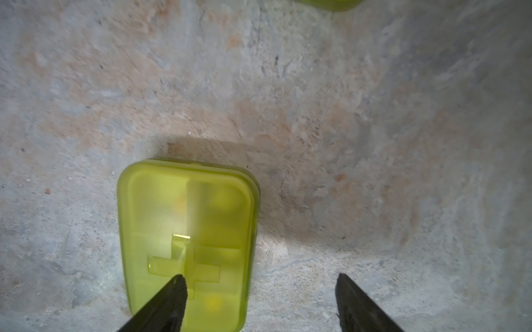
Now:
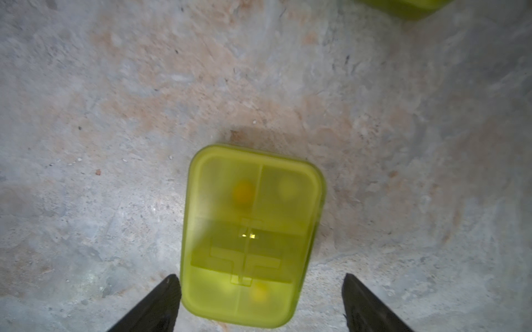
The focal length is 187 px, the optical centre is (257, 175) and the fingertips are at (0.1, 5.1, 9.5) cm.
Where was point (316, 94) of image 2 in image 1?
[248, 99]
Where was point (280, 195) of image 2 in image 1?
[214, 208]
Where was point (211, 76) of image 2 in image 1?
[139, 89]
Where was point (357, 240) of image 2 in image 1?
[310, 246]
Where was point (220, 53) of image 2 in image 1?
[145, 65]
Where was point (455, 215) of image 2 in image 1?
[411, 217]
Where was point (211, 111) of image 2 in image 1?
[144, 124]
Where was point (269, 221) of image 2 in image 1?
[207, 234]
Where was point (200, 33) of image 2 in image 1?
[122, 46]
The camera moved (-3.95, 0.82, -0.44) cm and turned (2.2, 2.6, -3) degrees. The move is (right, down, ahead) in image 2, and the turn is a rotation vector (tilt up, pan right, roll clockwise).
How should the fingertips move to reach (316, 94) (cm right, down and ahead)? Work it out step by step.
Match in image 1: (248, 99)
Lens distortion: small
Without the rotation = (248, 99) rotated by (-2.2, -2.6, 3) degrees = (243, 106)
Parallax in x = 243 - 316 = -73 px
Pixels from centre = 243 - 257 = -14 px
Depth = (focal length × move right - pixels from centre × move ahead) / parallax = (187 × (-3.95) - (-14) × (-0.44)) / (-73) = (-738.65 - 6.16) / (-73) = -744.81 / (-73) = 10.2 cm
Right of the camera ≈ 3.2 cm
Down from the camera ≈ -4.2 cm
Offset = (right, down, depth) - fingertips = (3.2, -4.2, 10.2) - (0.1, 5.1, 9.5) = (3.1, -9.3, 0.7) cm
Between the fingers? no
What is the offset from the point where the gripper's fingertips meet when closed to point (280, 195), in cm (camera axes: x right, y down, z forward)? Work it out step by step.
Match in image 1: (214, 208)
Lens distortion: small
Without the rotation = (214, 208) rotated by (-2.2, -2.6, 3) degrees = (203, 213)
Parallax in x = 203 - 280 = -77 px
Pixels from centre = 203 - 257 = -54 px
Depth = (focal length × move right - pixels from centre × move ahead) / parallax = (187 × (-3.95) - (-54) × (-0.44)) / (-77) = (-738.65 - 23.76) / (-77) = -762.41 / (-77) = 9.9 cm
Right of the camera = (x - centre x) × depth / focal length = (280 - 257) × 9.9 / 187 = 1.2 cm
Down from the camera = (y - centre y) × depth / focal length = (195 - 175) × 9.9 / 187 = 1.1 cm
Offset = (right, down, depth) - fingertips = (1.2, 1.1, 9.9) - (0.1, 5.1, 9.5) = (1.1, -4.0, 0.4) cm
Between the fingers? no
